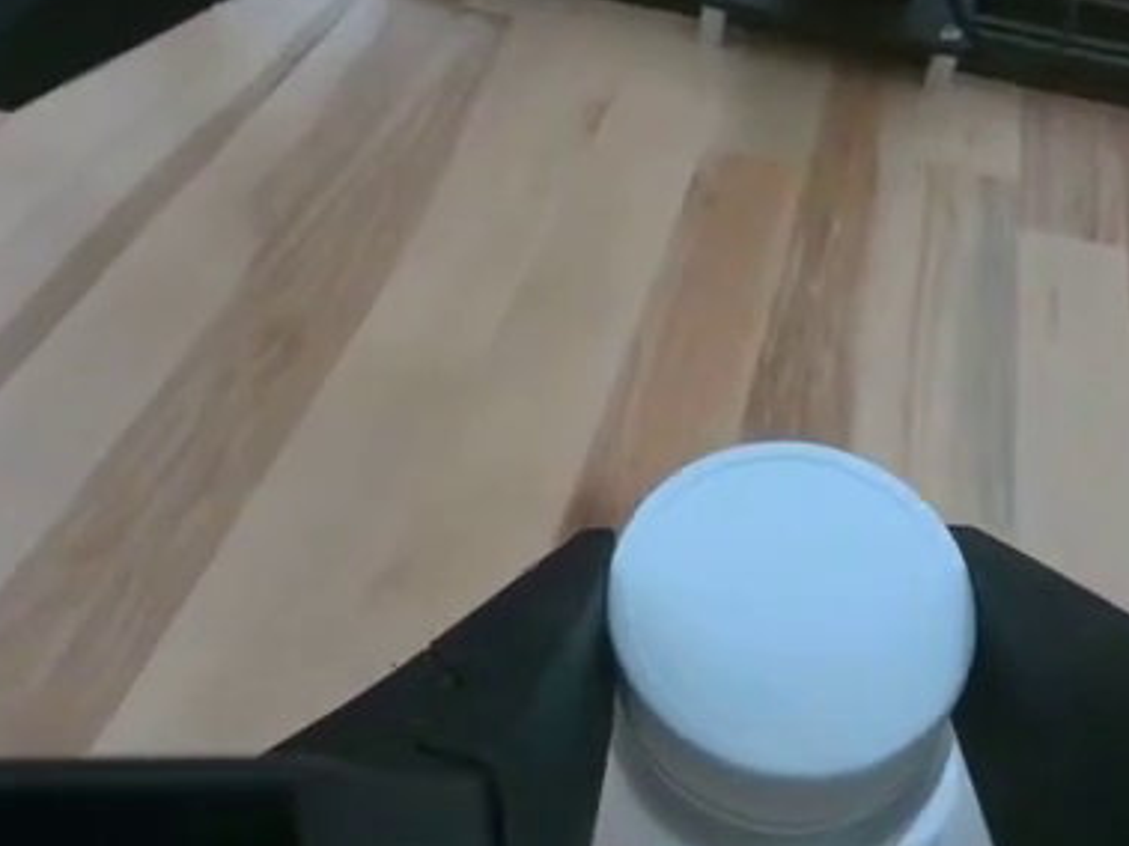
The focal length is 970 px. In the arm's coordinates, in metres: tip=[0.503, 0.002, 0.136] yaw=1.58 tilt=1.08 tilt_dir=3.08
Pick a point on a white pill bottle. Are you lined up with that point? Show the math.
White pill bottle: pixel (787, 618)
Spot straight below the gripper: (777, 564)
Offset right in the image ≈ -0.002 m
Offset up in the image ≈ -0.014 m
Image right, in the arm's axes = (cos(yaw), sin(yaw)) = (cos(1.58), sin(1.58)) = (-0.009, 1.000)
Image up, in the arm's axes = (-sin(yaw), cos(yaw)) = (-1.000, -0.009)
Move = offset right × image right + offset up × image up = -0.002 × (-0.009, 1.000) + (-0.014) × (-1.000, -0.009) = (0.014, -0.002) m
Goal = tip + move = (0.503, 0.002) + (0.014, -0.002) = (0.517, 0.000) m
Length of the move = √(0.014² + (-0.002)²) = 0.014 m
Lined up (within 0.02 m)? 0.014 < 0.02, so yes
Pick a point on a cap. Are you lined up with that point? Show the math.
Cap: pixel (773, 749)
Spot straight below the gripper: (777, 564)
Offset right in the image ≈ -0.004 m
Offset up in the image ≈ -0.025 m
Image right, in the arm's axes = (cos(yaw), sin(yaw)) = (cos(1.58), sin(1.58)) = (-0.009, 1.000)
Image up, in the arm's axes = (-sin(yaw), cos(yaw)) = (-1.000, -0.009)
Move = offset right × image right + offset up × image up = -0.004 × (-0.009, 1.000) + (-0.025) × (-1.000, -0.009) = (0.025, -0.004) m
Goal = tip + move = (0.503, 0.002) + (0.025, -0.004) = (0.528, -0.002) m
Length of the move = √(0.025² + (-0.004)²) = 0.025 m
Lined up (within 0.02 m)? 0.025 ≥ 0.02, so no
